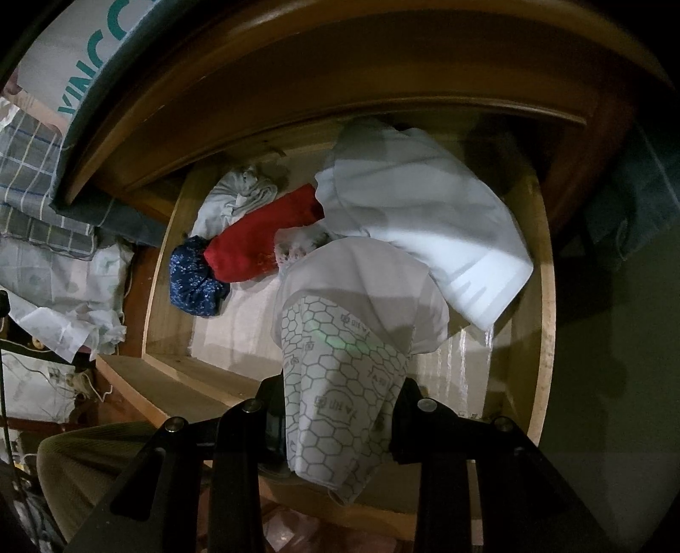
> Depth-wise, the point at (143, 289) or the point at (239, 399): which comes first?
Of the point at (143, 289) and the point at (239, 399), the camera is closer to the point at (239, 399).
> I'm trying to tell which is farther from the camera, the point at (529, 436) or the point at (138, 261).
Looking at the point at (529, 436) and the point at (138, 261), the one further back is the point at (138, 261).
> Give me the range from the camera to the point at (542, 423). [inches]
Looking through the camera, the point at (542, 423) is about 3.9 in away.
> Based on this photo, what's the distance between the point at (542, 423) and the point at (138, 261)? [inches]
The distance of the point at (542, 423) from the point at (138, 261) is about 48.0 in.
> depth of the point at (444, 88)
[inches]
From the look of it, the point at (444, 88) is 3.3 in from the camera.
> So how far away from us is the point at (209, 107) in this picture? [inches]
The image puts the point at (209, 107) at a depth of 4.0 in.
> I need the actual distance from the point at (143, 289) to the point at (444, 88), not the on-screen one. [inches]
The direct distance between the point at (143, 289) and the point at (444, 88) works out to 41.6 in.
